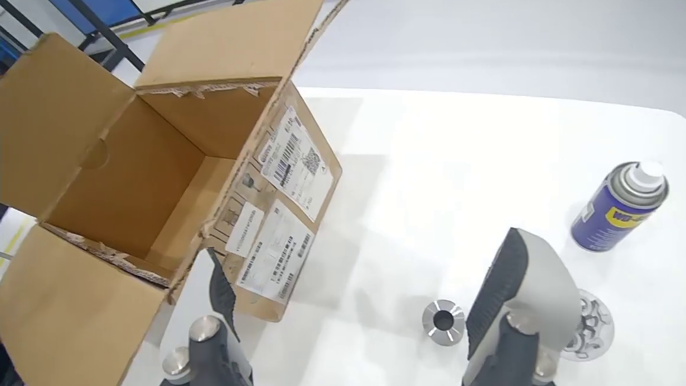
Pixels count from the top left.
The blue spray can is approximately 45 mm in width.
A string stretched from the blue spray can at (621, 206) to the small slotted metal sleeve at (443, 322) would measure 184 mm.
The camera depth at the blue spray can is 213 mm.
